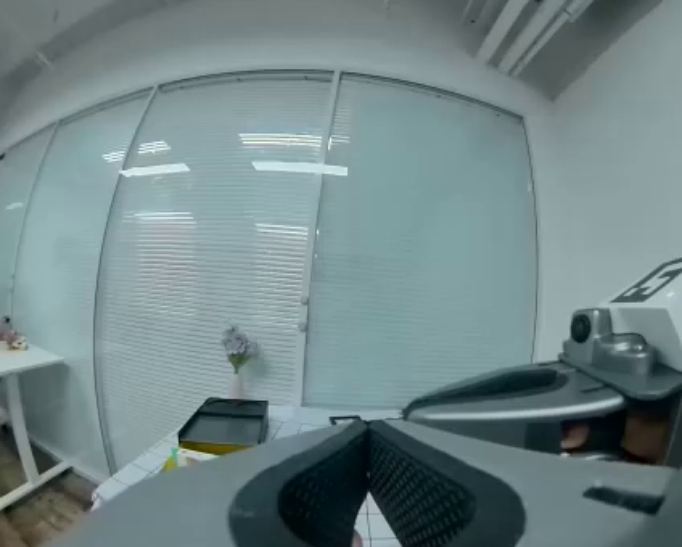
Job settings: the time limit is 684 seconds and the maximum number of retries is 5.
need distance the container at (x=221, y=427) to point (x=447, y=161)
The real-world distance between the container at (x=221, y=427) and point (x=447, y=161) is approximately 1362 millimeters.

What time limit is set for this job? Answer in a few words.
684 seconds

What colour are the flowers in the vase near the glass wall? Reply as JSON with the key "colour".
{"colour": "purple"}

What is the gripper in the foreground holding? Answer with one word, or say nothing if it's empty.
Nothing

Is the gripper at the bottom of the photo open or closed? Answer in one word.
Closed

